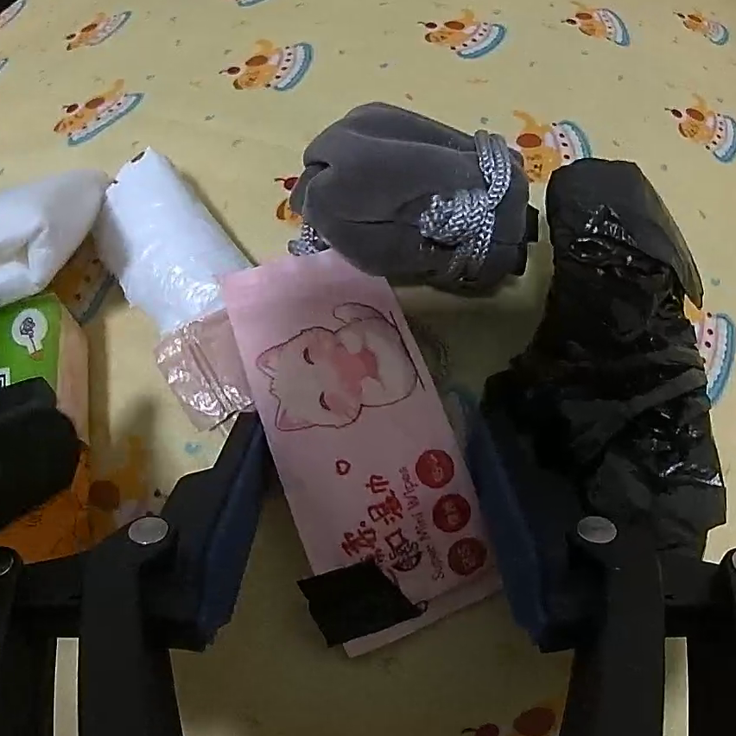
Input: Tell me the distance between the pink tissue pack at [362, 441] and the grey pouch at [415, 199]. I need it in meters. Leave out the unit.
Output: 0.05
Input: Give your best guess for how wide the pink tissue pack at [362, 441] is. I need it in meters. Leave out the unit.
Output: 0.04
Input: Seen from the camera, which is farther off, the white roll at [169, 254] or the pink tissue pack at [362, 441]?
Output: white roll
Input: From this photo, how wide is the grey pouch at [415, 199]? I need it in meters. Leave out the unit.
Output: 0.06
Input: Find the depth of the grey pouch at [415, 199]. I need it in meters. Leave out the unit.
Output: 0.11
